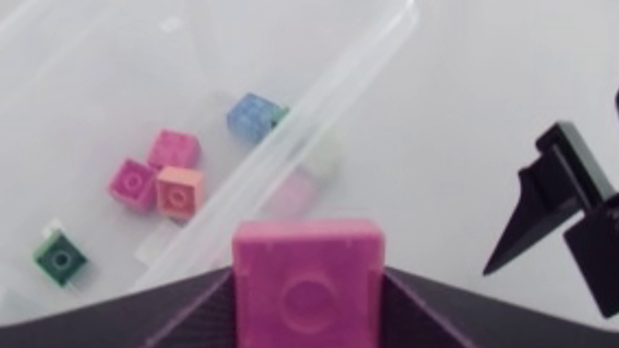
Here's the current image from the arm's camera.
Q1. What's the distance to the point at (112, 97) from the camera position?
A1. Roughly 13.2in

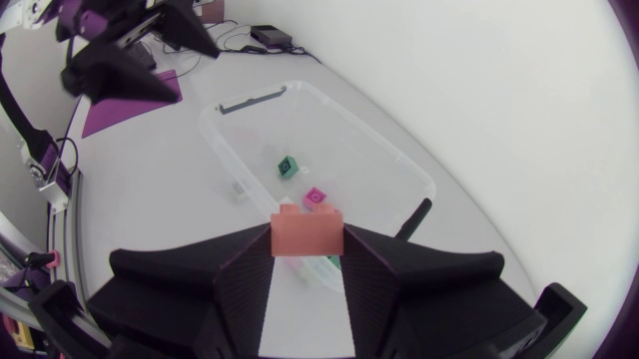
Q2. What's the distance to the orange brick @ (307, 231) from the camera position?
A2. Roughly 3.7in

